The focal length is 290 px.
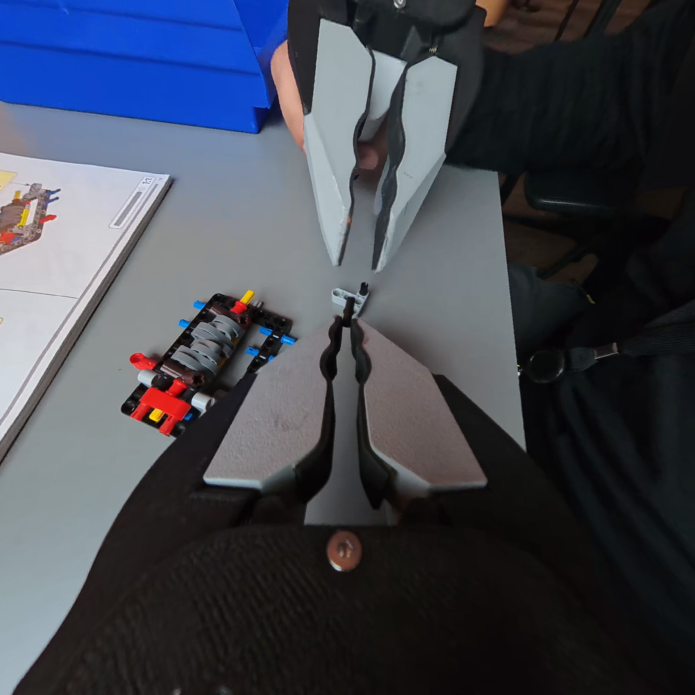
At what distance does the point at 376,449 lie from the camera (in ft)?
0.234

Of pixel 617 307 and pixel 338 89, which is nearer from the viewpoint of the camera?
pixel 338 89

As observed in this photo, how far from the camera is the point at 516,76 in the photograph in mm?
236

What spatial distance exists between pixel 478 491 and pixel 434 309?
0.517 feet

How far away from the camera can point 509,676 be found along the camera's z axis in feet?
0.125

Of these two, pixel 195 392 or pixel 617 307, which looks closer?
pixel 195 392

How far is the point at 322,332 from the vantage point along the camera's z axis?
0.118m

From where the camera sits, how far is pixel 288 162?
273 millimetres

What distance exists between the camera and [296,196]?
0.827 feet

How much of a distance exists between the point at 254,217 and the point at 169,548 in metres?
0.238

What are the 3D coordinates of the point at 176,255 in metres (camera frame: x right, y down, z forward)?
(-0.127, -0.069, 0.217)

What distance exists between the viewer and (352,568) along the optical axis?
0.048 metres

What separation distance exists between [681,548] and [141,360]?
31.5 cm

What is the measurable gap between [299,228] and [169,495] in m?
0.215

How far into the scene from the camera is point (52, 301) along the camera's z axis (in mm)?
187

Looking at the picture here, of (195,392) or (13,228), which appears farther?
(13,228)

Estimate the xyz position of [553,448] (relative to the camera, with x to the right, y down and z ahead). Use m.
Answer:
(0.158, 0.077, 0.224)

